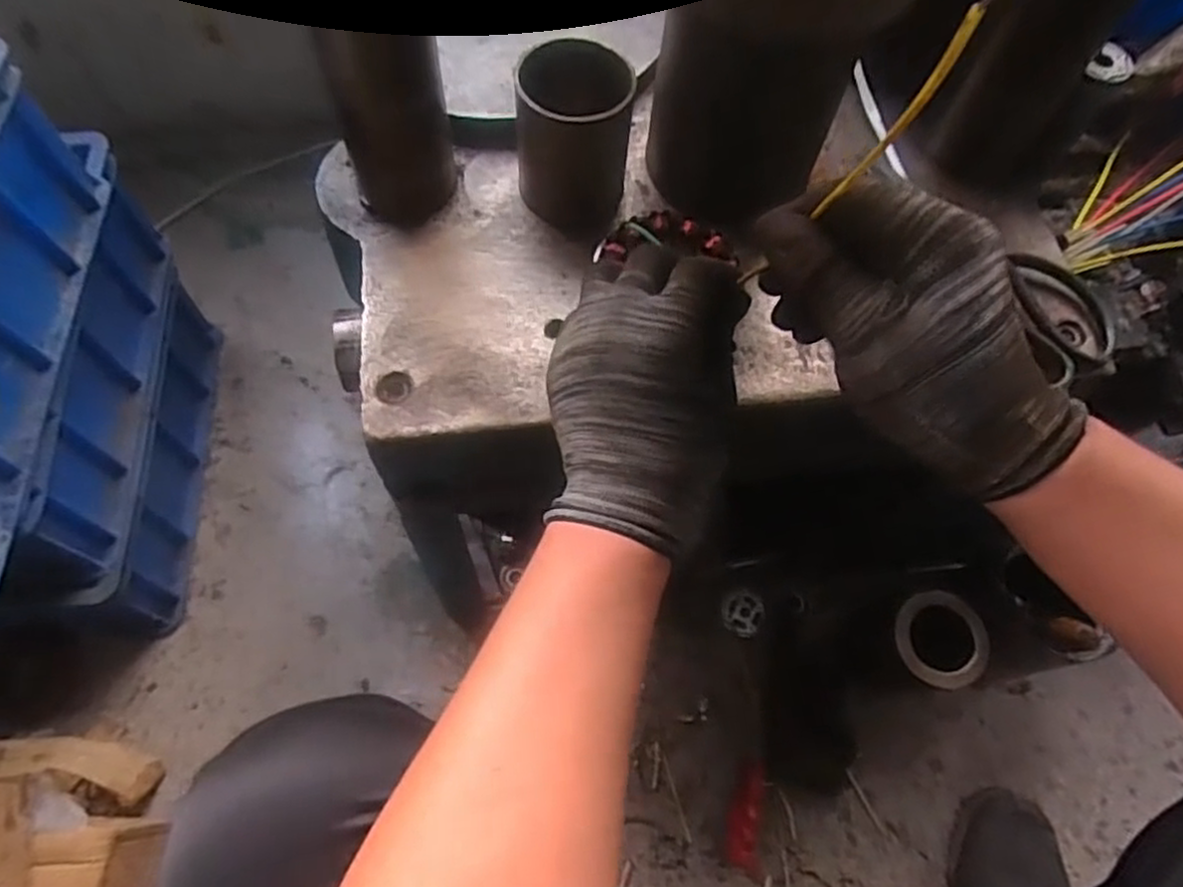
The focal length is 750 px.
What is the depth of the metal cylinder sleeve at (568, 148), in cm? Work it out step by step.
Edge pixels: (575, 38), (575, 232)
Physical size ~ 12.0 cm
Size in pixels = 232 - 38 = 194 px
Depth = focal length * physical size / size in pixels = 750 * 12.0 / 194 = 46.4 cm
